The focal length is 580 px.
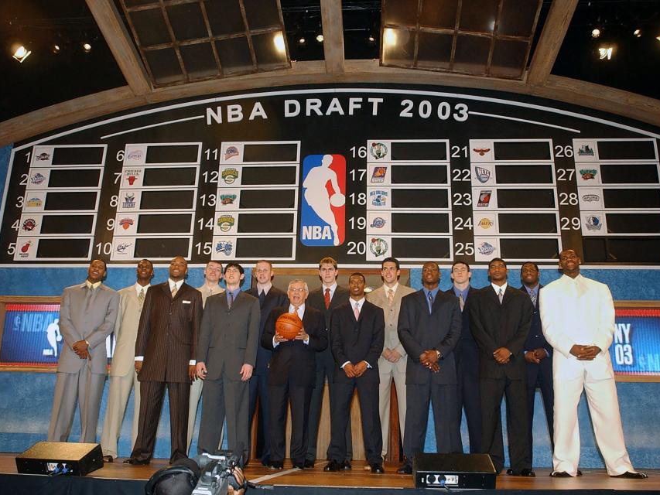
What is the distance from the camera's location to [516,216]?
6.88 meters

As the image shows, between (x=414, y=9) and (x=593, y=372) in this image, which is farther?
(x=414, y=9)

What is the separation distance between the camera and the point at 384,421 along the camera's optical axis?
539cm

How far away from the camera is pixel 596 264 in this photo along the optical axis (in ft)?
22.0

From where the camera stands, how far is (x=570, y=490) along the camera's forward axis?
10.6ft

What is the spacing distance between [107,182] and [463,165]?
4.57 metres

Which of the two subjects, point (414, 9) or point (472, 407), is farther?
point (414, 9)

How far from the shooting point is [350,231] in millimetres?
7019

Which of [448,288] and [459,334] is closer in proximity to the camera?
[459,334]

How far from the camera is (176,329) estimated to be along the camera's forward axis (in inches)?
205

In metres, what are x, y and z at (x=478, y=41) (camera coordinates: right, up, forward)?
(1.82, 2.53, 7.02)

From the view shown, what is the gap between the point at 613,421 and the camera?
4.67 m

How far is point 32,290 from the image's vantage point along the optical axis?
7300 mm

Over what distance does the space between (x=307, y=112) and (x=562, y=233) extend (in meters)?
3.58

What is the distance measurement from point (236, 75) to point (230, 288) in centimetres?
345

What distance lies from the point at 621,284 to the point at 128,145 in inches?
253

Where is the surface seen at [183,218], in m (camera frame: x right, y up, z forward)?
(-1.84, 0.36, 7.29)

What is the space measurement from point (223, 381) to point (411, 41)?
15.4 feet

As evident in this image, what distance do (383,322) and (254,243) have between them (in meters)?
2.58

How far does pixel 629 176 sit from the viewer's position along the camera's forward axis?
273 inches

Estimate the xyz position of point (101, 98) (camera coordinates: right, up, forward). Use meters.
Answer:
(-3.00, 1.96, 7.66)
